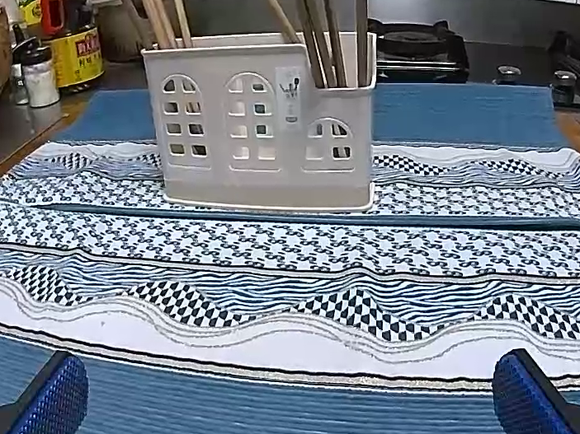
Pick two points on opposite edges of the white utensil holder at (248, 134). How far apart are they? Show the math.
Actual size ≈ 18.7 cm
Edge pixels: (154, 122), (371, 122)
Size in the image = 371 - 154 = 217 px
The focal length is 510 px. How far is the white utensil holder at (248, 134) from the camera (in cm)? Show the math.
Depth = focal length * actual size / size in the image = 510 * 18.7 / 217 = 43.9 cm
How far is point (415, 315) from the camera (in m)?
0.328
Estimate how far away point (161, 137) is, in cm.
44.1
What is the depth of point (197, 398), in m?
0.280
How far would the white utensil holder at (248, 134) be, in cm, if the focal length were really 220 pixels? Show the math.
Depth = focal length * actual size / size in the image = 220 * 18.7 / 217 = 19.0 cm
